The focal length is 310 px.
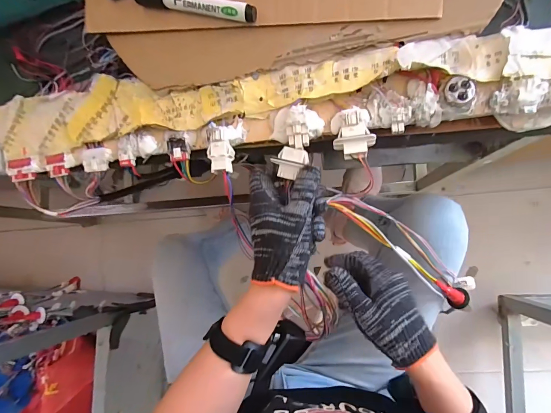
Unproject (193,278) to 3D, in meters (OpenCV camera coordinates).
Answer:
(-0.168, 0.153, 0.648)

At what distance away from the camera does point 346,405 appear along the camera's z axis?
30.8cm

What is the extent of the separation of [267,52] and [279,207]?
16.6cm

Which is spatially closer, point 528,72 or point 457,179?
point 528,72

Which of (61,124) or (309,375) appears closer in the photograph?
(61,124)

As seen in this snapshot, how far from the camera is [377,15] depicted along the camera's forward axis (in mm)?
318

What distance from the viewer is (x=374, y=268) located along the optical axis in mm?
323

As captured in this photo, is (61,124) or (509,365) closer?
(61,124)

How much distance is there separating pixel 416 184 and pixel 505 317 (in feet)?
1.57

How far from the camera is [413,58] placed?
308 millimetres

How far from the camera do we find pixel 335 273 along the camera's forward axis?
0.31 meters

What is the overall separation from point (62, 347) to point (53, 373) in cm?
9.3

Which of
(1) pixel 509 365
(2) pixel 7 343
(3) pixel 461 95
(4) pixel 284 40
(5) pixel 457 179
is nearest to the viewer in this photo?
(3) pixel 461 95

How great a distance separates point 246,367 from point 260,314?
5.9 centimetres

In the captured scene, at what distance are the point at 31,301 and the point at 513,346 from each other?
126.6cm

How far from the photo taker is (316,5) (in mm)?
335

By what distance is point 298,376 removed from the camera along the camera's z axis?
1.510 ft

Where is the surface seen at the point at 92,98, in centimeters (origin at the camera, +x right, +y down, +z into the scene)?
(-20.4, -12.0, 38.1)

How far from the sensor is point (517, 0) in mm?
316

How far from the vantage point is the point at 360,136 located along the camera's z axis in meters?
0.30

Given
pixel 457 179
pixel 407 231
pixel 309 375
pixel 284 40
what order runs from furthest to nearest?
1. pixel 457 179
2. pixel 309 375
3. pixel 407 231
4. pixel 284 40

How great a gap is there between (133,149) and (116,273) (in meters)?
0.98

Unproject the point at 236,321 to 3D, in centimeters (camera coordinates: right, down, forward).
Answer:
(-3.8, 11.5, 30.2)
